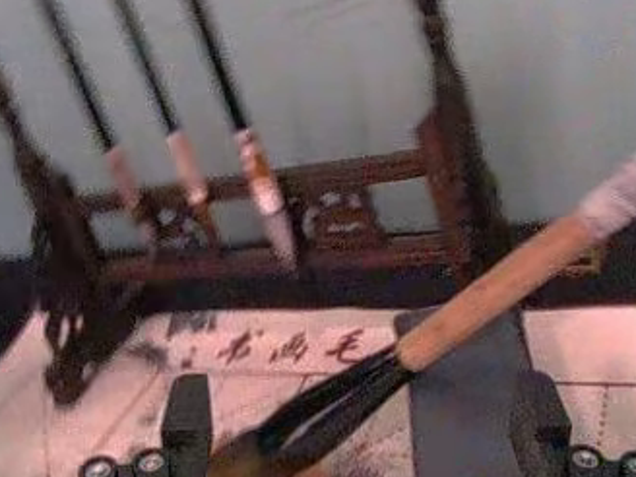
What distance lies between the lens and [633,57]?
398 millimetres

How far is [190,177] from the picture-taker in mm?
388

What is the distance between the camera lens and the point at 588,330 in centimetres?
36.8

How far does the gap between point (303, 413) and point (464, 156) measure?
0.129 metres

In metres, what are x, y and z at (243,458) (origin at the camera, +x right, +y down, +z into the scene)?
(-0.027, 0.080, 0.289)

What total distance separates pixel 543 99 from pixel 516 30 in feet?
0.146

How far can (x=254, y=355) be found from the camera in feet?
1.454

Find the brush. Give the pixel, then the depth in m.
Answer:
(487, 301), 0.251 m

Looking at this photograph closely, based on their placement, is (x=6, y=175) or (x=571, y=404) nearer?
(x=571, y=404)

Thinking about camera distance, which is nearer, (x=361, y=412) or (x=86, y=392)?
(x=361, y=412)

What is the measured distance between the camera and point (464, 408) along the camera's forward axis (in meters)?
0.263

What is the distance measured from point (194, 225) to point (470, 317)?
20.6 centimetres

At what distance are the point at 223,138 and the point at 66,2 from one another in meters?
0.147

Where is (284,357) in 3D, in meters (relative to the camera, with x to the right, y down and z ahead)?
(-0.018, 0.065, 0.432)

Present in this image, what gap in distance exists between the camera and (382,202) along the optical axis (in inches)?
19.71

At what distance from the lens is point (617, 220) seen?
0.230 metres

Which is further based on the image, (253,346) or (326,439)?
(253,346)

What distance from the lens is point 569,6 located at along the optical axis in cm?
39.6
